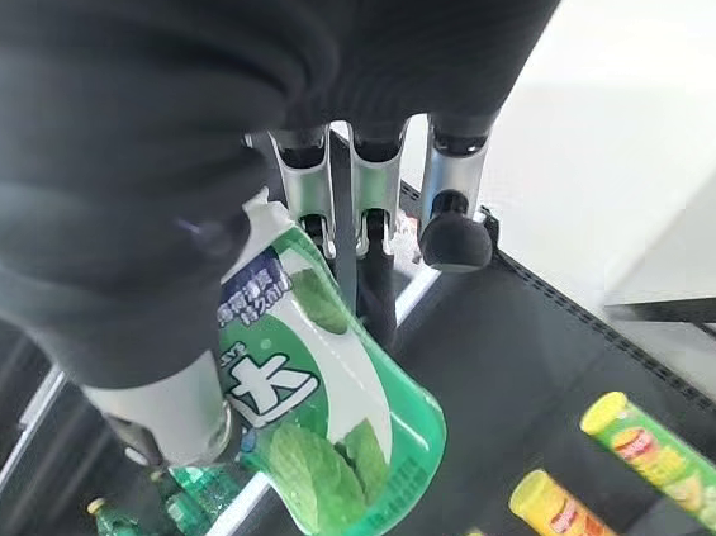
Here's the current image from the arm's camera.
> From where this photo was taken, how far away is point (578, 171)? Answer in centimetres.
81.4 centimetres.
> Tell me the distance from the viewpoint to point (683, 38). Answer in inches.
30.9 inches.
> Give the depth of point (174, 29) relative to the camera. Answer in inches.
1.7 inches.
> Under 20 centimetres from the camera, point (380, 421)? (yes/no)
Yes.
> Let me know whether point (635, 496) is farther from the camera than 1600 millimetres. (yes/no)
No.
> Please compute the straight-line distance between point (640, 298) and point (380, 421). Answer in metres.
0.610 metres.
